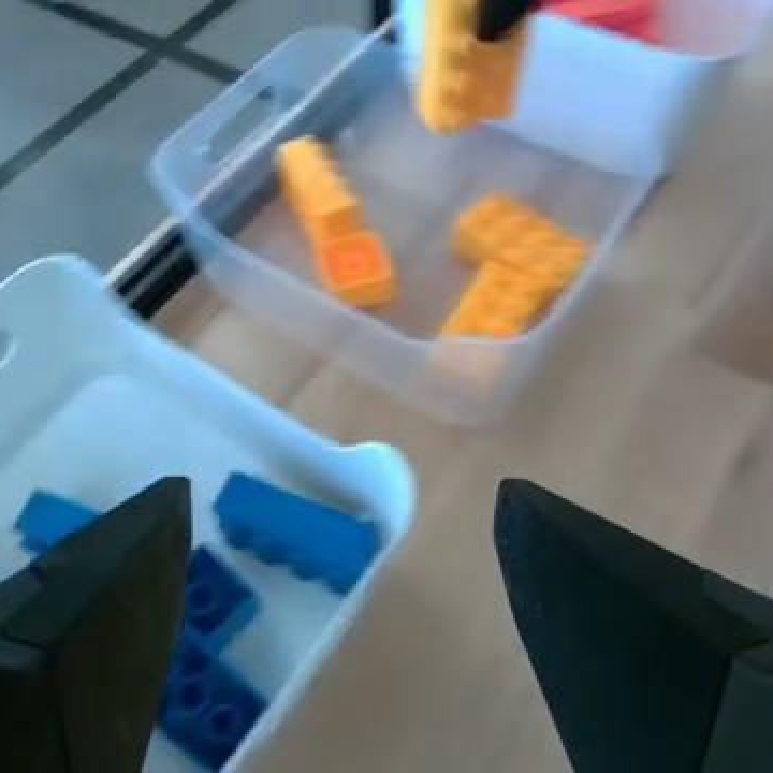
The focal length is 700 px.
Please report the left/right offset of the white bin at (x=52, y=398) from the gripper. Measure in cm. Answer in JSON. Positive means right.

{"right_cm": -12.8}

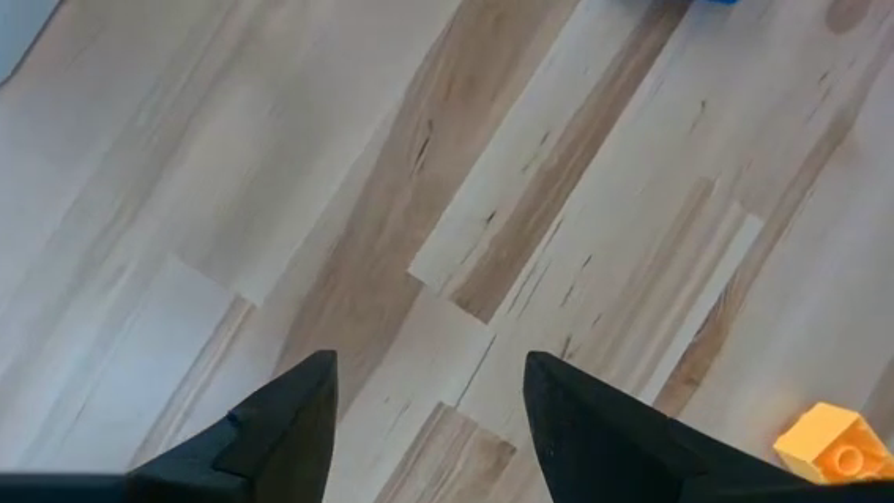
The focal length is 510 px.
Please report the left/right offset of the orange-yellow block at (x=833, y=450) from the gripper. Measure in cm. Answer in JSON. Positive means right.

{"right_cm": 18.3}

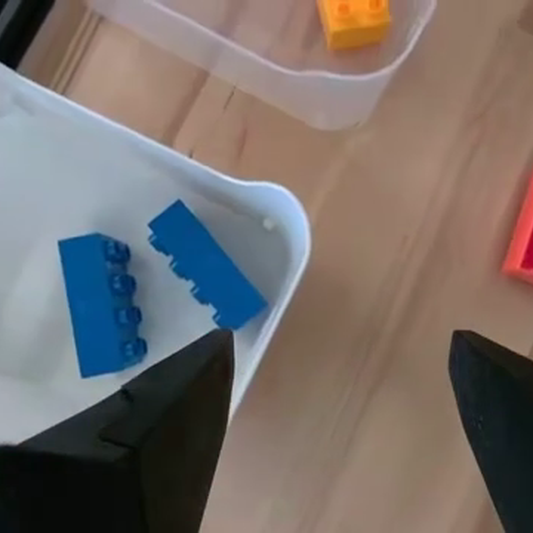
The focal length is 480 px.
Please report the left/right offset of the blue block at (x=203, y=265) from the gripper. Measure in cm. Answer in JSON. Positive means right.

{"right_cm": -5.8}

